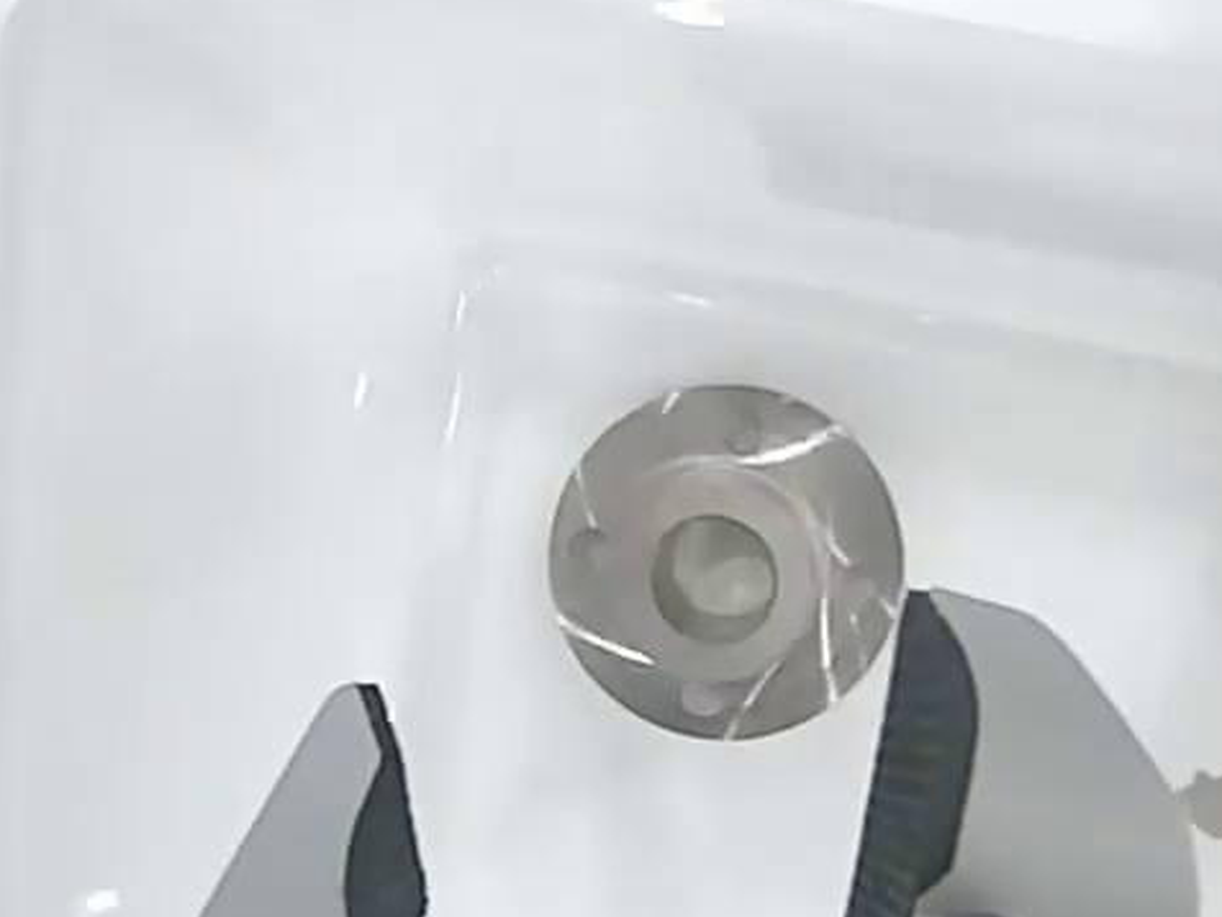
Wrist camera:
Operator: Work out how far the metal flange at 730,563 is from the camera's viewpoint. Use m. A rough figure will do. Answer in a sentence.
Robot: The metal flange at 730,563 appears at a camera distance of 0.19 m.
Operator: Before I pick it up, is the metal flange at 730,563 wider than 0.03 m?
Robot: Yes.
